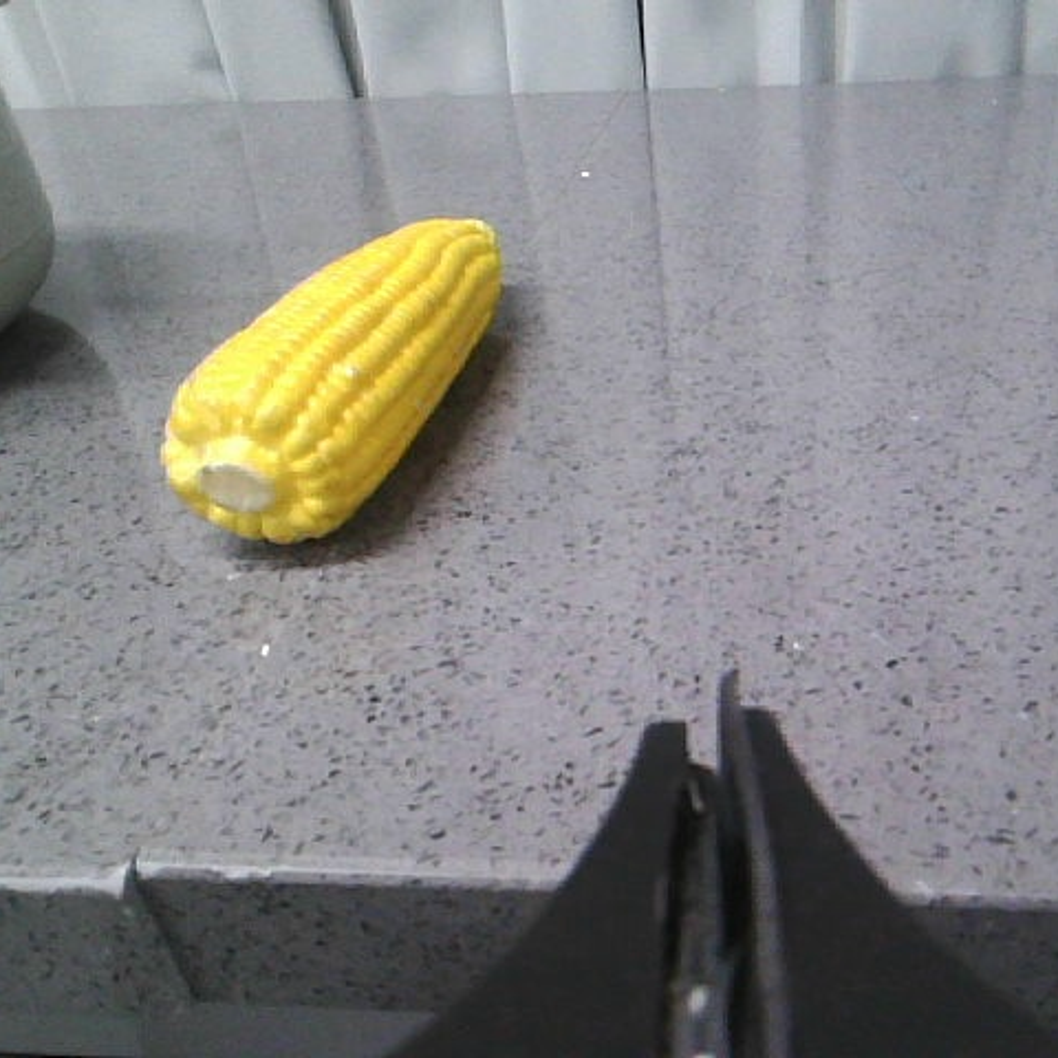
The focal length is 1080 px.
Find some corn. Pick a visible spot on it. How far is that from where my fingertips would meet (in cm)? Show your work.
Where the fingertips would meet: pixel (719, 801), depth ≈ 11.7 cm
Corn: pixel (298, 413), depth ≈ 25.1 cm
Ahead = object depth - fingertip depth = 25.1 - 11.7 = 13.4 cm
Right of the fingertips ≈ -9.4 cm
Down from the fingertips ≈ -5.3 cm
Distance = √(ahead² + right² + down²) = √(13.4² + (-9.4)² + (-5.3)²) = 17.2 cm
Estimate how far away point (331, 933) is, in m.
0.19
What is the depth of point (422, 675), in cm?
23.0
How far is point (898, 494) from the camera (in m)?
0.28
